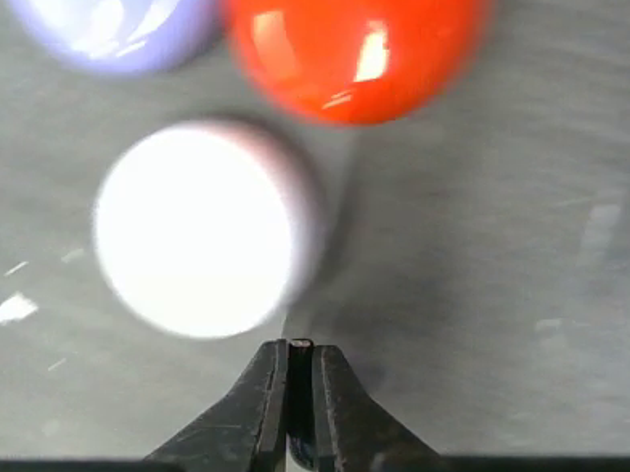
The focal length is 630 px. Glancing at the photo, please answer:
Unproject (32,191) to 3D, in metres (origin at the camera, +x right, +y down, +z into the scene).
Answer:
(-0.074, -0.011, 0.166)

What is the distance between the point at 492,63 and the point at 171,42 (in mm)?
66

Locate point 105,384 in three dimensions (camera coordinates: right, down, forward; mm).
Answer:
(-59, 42, 174)

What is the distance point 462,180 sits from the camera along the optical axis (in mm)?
141

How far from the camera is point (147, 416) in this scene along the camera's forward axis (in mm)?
174

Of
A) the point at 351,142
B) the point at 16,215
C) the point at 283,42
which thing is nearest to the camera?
the point at 283,42

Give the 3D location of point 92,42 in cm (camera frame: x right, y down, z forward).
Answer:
(-4.6, -3.9, 13.1)

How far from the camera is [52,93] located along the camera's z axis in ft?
0.518

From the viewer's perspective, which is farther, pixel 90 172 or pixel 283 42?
pixel 90 172

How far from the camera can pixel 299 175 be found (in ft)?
0.468

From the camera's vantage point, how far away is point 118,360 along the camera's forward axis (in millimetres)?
172

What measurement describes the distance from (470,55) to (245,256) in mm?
63

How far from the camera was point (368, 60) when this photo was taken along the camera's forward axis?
11.9 centimetres

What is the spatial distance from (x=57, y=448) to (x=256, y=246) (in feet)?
0.330

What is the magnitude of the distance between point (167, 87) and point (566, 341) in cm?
11.0

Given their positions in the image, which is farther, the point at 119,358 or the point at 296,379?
the point at 119,358

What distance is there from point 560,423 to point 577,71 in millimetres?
80

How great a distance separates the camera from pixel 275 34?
12.2cm

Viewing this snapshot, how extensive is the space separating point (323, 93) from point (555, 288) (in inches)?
2.65

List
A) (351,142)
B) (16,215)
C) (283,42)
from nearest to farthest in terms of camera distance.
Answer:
(283,42) < (351,142) < (16,215)

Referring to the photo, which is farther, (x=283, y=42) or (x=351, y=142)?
(x=351, y=142)

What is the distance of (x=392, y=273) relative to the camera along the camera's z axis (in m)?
0.149

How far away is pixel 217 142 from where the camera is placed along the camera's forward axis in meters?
0.134
